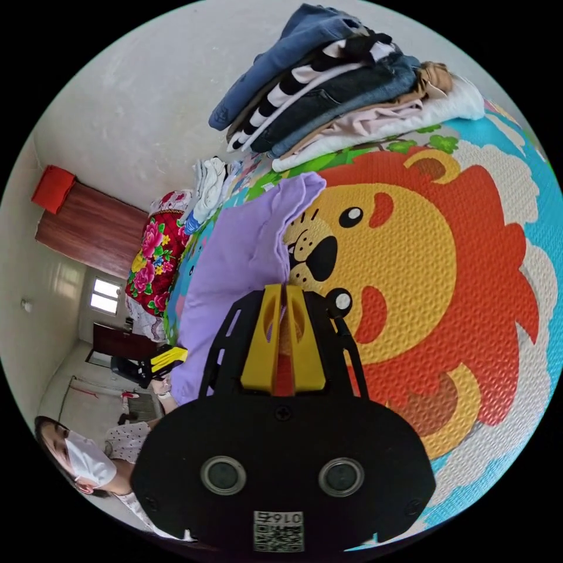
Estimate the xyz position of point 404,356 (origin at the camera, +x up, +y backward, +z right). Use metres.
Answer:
(-0.066, -0.127, 0.118)

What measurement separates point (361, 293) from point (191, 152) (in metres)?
1.317

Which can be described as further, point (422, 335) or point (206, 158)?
point (206, 158)

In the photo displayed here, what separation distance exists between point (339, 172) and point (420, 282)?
264 mm

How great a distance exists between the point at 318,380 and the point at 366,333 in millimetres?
128

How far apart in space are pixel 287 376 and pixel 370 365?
0.120m

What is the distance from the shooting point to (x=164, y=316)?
1073 millimetres

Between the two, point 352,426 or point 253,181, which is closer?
point 352,426

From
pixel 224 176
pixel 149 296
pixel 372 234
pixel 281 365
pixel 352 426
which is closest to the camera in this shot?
pixel 352 426

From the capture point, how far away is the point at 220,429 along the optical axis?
1.55 inches

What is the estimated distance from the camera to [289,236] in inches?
12.27

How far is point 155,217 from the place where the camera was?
44.65 inches

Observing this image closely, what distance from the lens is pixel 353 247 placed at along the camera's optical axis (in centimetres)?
20.6

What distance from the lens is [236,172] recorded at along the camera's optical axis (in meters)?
0.857

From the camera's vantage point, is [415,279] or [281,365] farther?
[281,365]

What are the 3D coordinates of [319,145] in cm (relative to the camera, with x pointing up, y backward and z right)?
(33.9, -30.2, 8.7)

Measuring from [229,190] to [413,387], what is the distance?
1.058m

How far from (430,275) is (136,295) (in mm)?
1711

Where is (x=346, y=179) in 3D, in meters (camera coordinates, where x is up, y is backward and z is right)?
(0.200, -0.252, 0.116)

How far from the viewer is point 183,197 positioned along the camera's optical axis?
114.2 centimetres

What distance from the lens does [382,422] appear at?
0.127ft

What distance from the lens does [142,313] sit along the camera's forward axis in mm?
1022

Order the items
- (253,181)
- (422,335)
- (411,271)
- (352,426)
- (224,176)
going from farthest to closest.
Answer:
(224,176) → (253,181) → (411,271) → (422,335) → (352,426)
